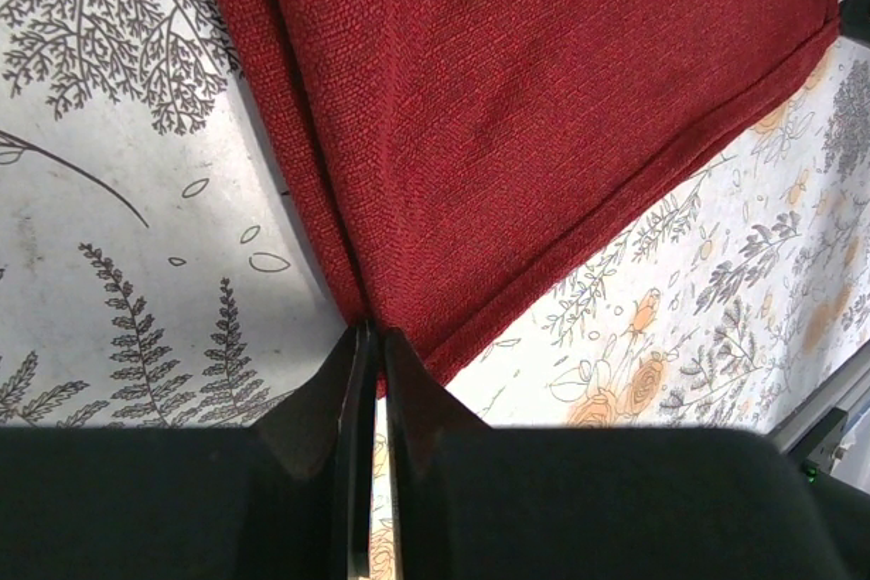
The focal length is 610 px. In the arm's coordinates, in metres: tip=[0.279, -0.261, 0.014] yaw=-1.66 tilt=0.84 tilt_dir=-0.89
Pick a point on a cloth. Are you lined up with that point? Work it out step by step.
Cloth: pixel (508, 67)
Where the gripper would land if it went straight down: (364, 326)
Gap right in the image ≈ 0.039 m
Gap up in the image ≈ 0.063 m
Image right, in the arm's axes = (cos(yaw), sin(yaw)) = (cos(-1.66), sin(-1.66)) = (-0.089, -0.996)
Image up, in the arm's axes = (-sin(yaw), cos(yaw)) = (0.996, -0.089)
Move = gap right × image right + gap up × image up = 0.039 × (-0.089, -0.996) + 0.063 × (0.996, -0.089) = (0.059, -0.044) m
New position = tip + move = (0.279, -0.261) + (0.059, -0.044) = (0.338, -0.305) m
Length of the move = √(0.059² + (-0.044)²) = 0.074 m
Lined up (within 0.02 m)? 0.074 ≥ 0.02, so no
